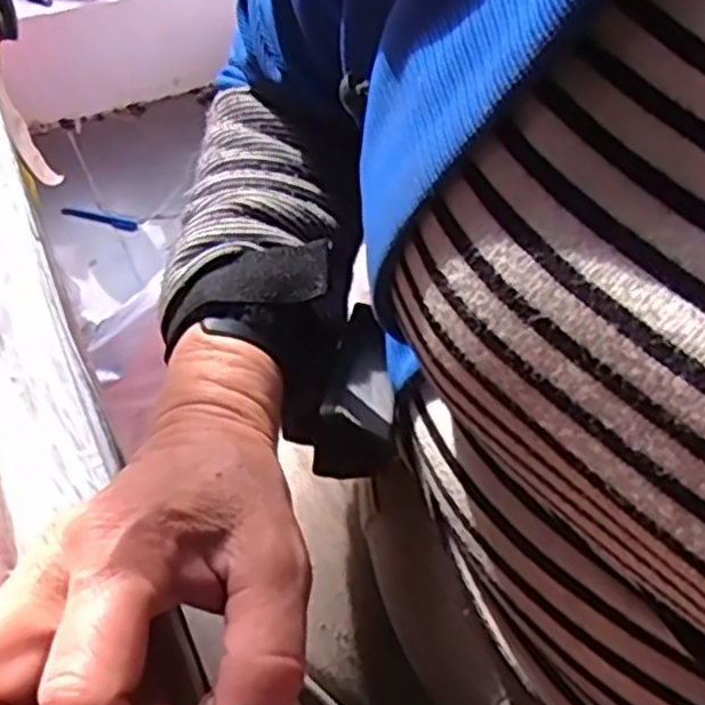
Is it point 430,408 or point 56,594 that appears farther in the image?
point 430,408

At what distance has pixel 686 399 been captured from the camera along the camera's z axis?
0.160 m

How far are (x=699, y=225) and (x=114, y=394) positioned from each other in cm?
68.3

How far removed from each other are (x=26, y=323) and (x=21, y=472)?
0.066 metres

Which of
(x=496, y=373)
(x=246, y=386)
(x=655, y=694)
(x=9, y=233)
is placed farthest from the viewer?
(x=9, y=233)

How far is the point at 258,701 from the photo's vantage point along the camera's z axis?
0.203 metres

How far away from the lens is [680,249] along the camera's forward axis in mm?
161

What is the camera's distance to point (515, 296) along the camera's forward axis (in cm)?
18.0

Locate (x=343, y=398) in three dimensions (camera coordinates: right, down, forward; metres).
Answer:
(-0.004, 0.016, 0.296)

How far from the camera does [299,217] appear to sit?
1.004 ft

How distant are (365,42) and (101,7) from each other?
1.258m

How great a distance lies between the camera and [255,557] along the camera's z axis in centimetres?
22.3

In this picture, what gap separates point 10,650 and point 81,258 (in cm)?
111.3

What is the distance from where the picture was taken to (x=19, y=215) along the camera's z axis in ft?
1.183

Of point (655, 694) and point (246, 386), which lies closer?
point (655, 694)

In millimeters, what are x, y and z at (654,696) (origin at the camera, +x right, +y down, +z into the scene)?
(82, 93, 244)

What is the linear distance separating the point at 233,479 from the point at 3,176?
22.5 centimetres

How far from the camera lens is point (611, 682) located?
252 millimetres

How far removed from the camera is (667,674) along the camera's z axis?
0.787ft

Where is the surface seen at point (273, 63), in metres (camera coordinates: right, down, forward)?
(-0.031, -0.113, 0.312)

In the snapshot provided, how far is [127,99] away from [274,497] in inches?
53.98

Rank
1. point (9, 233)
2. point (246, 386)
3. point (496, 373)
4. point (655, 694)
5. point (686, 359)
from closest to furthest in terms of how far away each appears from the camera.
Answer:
point (686, 359)
point (496, 373)
point (655, 694)
point (246, 386)
point (9, 233)
